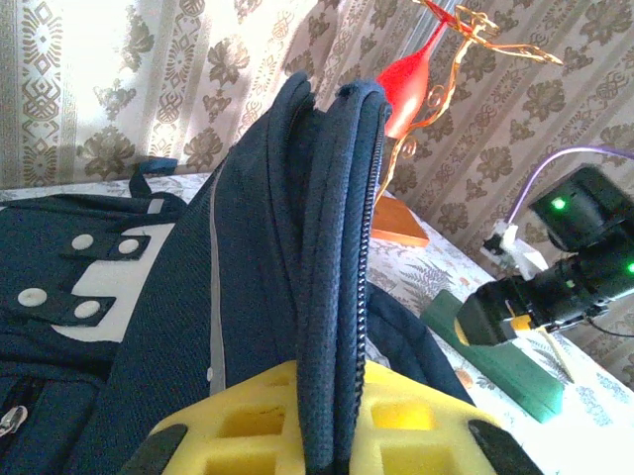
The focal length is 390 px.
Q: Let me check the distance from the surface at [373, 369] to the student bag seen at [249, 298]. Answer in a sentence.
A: The direct distance between the surface at [373, 369] and the student bag seen at [249, 298] works out to 4.8 cm.
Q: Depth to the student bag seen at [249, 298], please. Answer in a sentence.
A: The depth of the student bag seen at [249, 298] is 11.7 cm.
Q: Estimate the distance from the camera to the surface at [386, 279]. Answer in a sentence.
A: In this image, the depth of the surface at [386, 279] is roughly 56.2 cm.
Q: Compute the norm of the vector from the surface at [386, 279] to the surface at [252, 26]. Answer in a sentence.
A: Between the surface at [386, 279] and the surface at [252, 26], the distance is 38.9 cm.
